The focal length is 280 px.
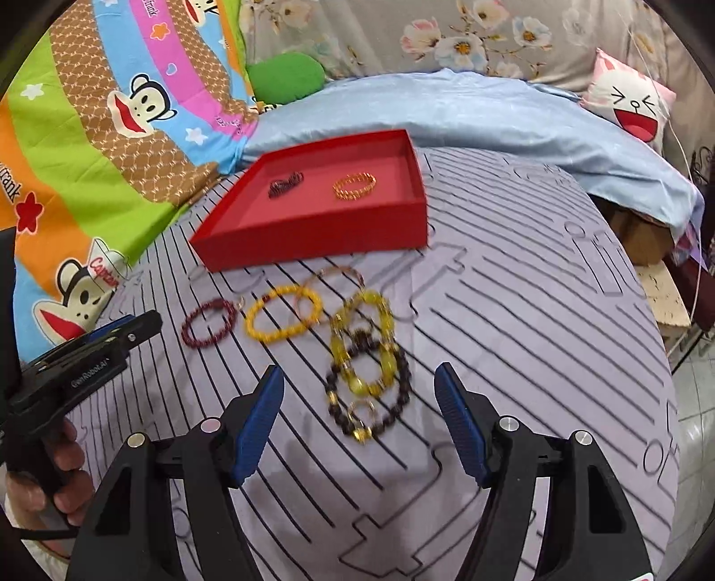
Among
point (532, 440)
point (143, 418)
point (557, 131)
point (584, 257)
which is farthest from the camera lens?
point (557, 131)

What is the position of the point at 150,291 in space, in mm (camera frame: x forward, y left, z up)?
(298, 283, 13)

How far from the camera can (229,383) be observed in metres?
0.193

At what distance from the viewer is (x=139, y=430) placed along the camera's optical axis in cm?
17.1

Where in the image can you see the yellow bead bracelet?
(283, 319)

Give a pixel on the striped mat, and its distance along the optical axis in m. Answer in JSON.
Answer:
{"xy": [536, 313], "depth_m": 0.179}

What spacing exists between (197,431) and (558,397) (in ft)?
0.630

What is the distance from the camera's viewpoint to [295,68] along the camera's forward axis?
843mm

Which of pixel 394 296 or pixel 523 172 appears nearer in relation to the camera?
pixel 394 296

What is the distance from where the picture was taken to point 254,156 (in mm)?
542

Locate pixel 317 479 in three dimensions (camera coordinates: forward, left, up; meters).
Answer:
(0.140, 0.025, -0.107)

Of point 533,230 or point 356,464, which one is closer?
point 356,464

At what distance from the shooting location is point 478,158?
35.9 centimetres

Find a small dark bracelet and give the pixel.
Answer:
[286,183]

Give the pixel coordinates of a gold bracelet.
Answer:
(355, 185)

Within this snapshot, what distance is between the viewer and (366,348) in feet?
0.628

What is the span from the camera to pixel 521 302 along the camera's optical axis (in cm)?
18.8

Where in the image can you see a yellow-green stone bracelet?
(362,339)

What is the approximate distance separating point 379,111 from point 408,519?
0.675 meters

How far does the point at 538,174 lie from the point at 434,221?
0.714ft

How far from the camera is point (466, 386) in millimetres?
160

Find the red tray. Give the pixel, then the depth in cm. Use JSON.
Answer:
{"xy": [313, 241], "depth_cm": 24.4}

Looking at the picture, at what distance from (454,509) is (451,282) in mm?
166
